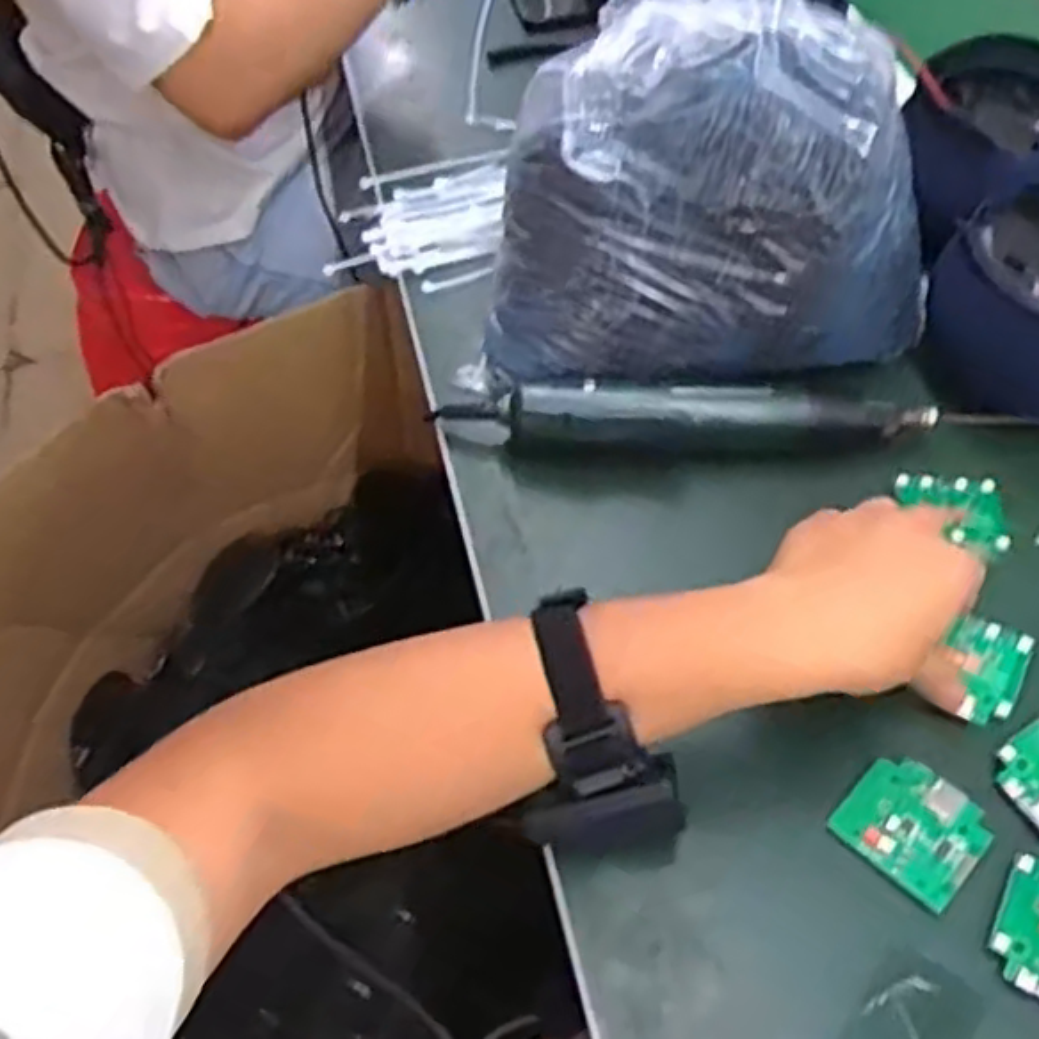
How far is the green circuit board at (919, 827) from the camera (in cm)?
48.5
